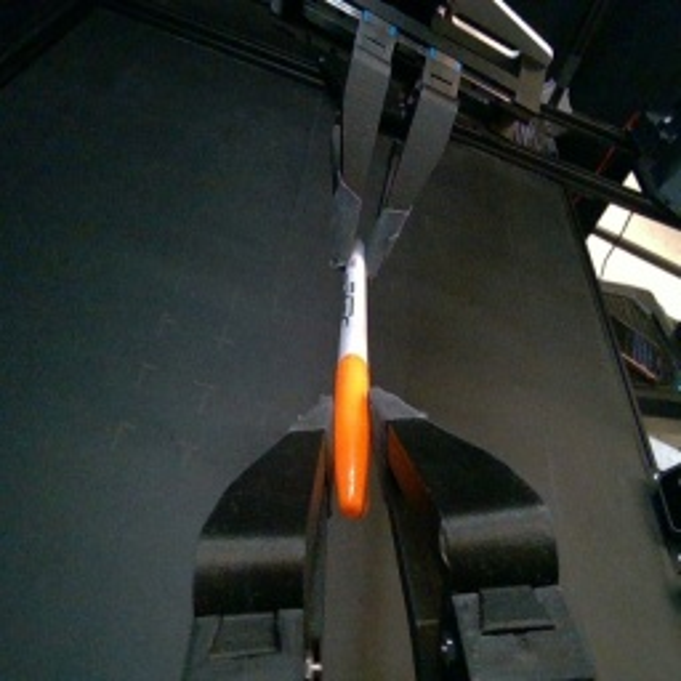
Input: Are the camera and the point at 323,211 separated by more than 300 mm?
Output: yes
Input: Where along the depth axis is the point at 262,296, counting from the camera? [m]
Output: approximately 0.406 m
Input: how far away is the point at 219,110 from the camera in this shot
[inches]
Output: approximately 21.6 in
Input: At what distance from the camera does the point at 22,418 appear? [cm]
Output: approximately 29.6 cm
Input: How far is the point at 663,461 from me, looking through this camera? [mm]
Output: approximately 543 mm
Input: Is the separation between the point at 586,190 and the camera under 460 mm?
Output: no
